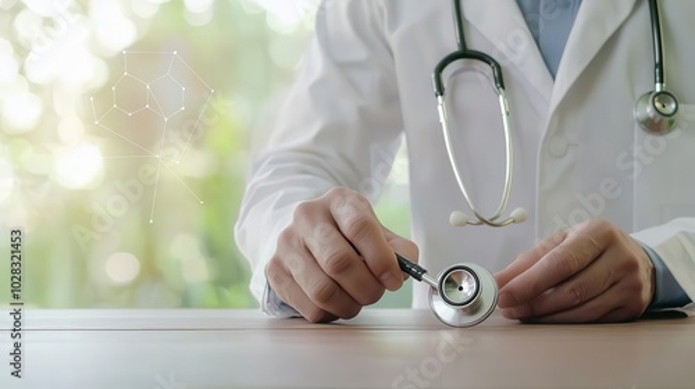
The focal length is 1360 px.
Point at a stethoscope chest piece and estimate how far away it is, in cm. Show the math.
Pixel: (464, 295)
Edge pixels: (432, 310), (494, 279)
Apparent span = sqrt((494 - 432)**2 + (310 - 279)**2) = 69 px
Real span ~ 4.7 cm
Depth = focal length * real span / apparent span = 1360 * 4.7 / 69 = 92.6 cm
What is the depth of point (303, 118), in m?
1.38
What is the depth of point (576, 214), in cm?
125.9
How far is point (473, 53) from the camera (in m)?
1.29
